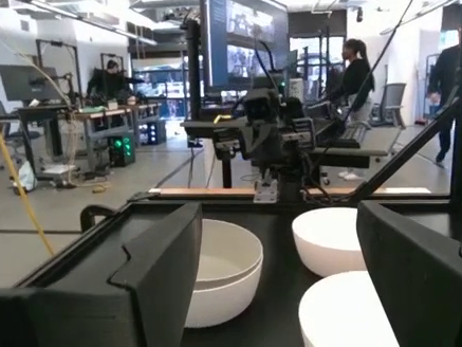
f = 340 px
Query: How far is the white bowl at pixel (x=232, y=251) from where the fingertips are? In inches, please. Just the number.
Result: 15.8
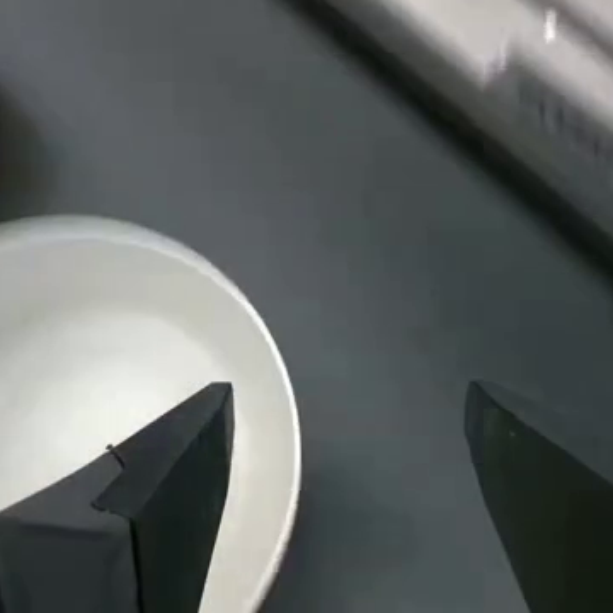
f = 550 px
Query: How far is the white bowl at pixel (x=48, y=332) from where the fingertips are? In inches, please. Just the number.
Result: 6.6
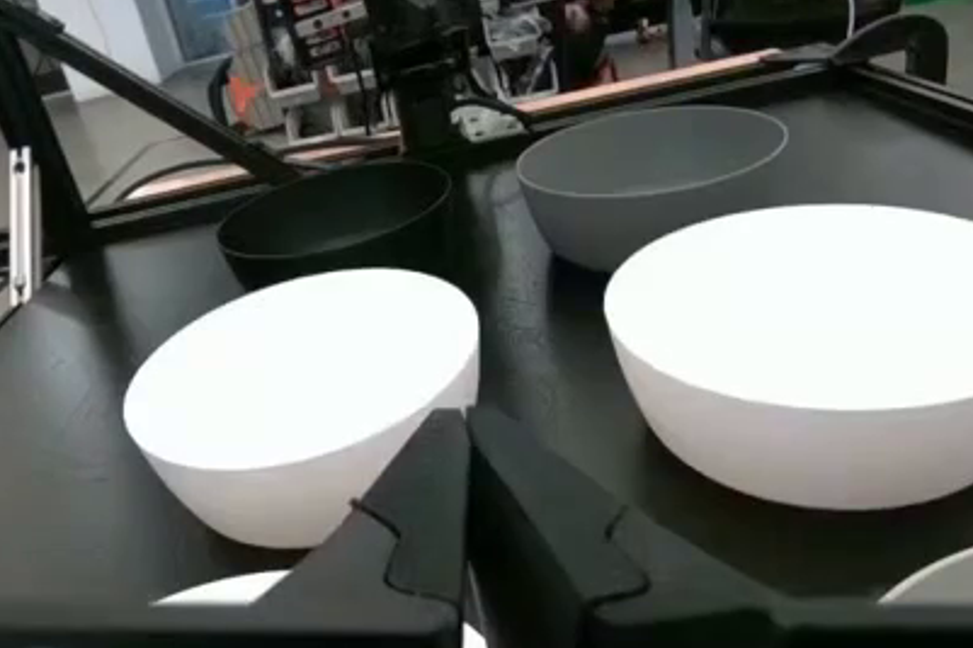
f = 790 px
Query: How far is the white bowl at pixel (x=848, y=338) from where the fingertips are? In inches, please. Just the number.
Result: 11.9
